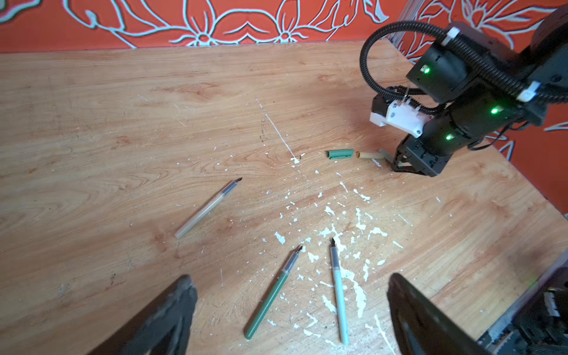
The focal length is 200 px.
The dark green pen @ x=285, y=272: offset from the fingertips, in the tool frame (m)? 0.003 left / 0.152 down / 0.123 forward
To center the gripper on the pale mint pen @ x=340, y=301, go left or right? right
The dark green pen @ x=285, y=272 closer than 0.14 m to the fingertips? No.
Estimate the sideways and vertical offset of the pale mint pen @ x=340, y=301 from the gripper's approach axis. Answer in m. 0.073 right / 0.183 down
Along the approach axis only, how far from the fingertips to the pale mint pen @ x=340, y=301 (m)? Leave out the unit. 0.106
